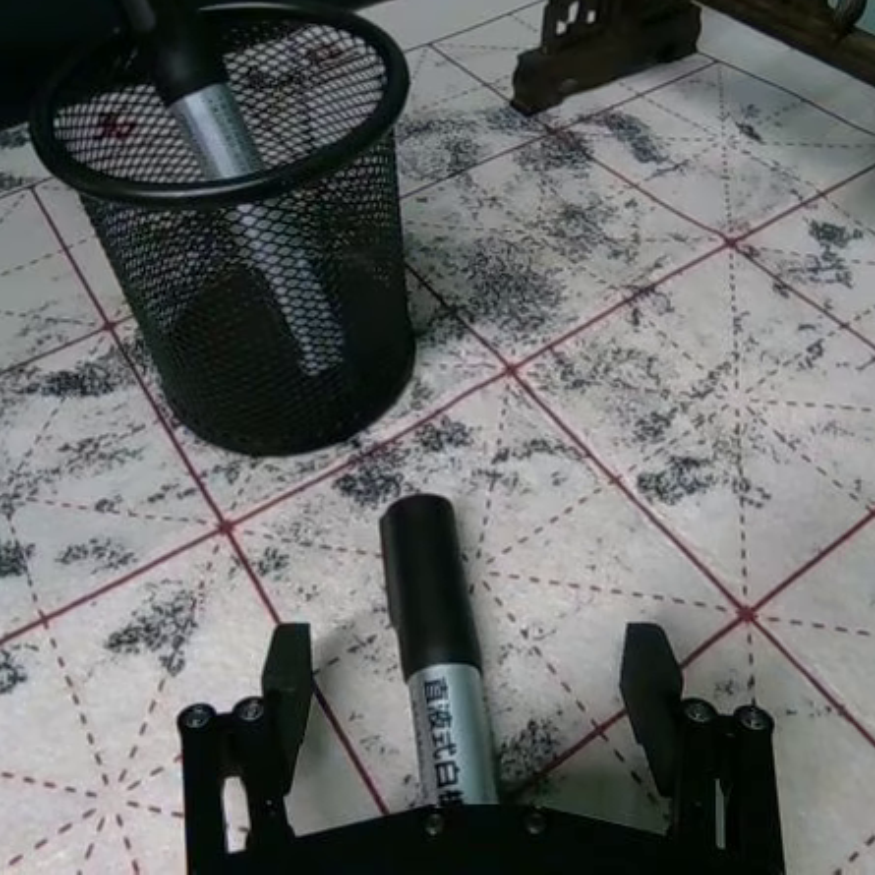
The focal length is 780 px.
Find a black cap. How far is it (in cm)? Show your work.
Pixel: (429, 604)
Opposite edges: (387, 592), (464, 578)
Size in pixels = √((464 − 387)² + (592 − 578)²) = 78 px
Actual size ≈ 1.9 cm
Distance from the camera = focal length × actual size ÷ size in pixels = 780 × 1.9 ÷ 78 = 19.0 cm
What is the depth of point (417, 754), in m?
0.178
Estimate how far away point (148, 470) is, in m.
0.230
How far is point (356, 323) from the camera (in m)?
0.210
